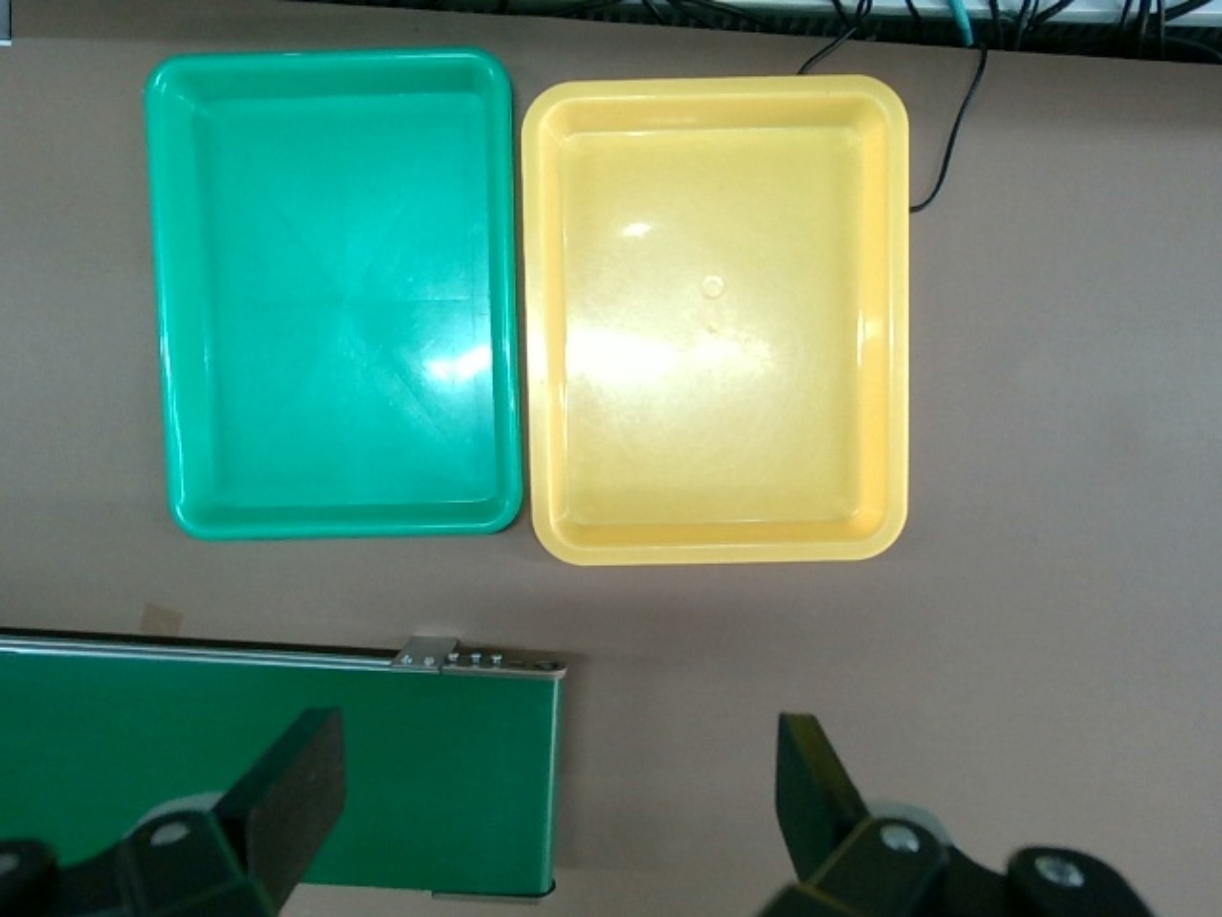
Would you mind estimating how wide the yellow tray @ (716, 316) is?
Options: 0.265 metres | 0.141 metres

0.265 metres

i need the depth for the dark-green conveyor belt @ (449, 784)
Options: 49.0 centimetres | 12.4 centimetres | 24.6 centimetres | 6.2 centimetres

49.0 centimetres

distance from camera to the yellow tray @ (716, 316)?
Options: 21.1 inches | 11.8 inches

21.1 inches

